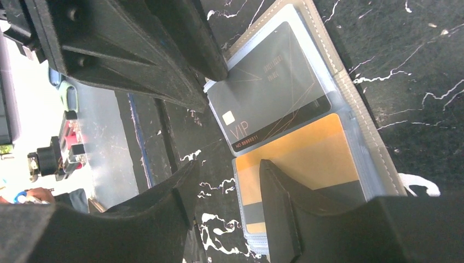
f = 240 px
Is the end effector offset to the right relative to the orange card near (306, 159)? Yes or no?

No

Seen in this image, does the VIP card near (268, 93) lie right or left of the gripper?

right

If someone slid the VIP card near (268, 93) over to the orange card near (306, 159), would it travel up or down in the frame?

down

